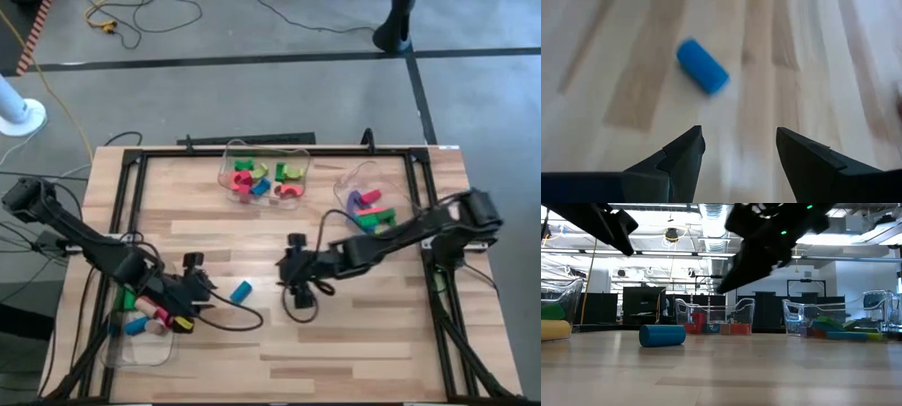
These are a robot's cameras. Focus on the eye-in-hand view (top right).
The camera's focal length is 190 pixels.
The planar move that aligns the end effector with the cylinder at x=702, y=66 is 3.4 centimeters to the left and 2.3 centimeters up.
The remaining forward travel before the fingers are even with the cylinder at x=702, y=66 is 10.1 centimeters.
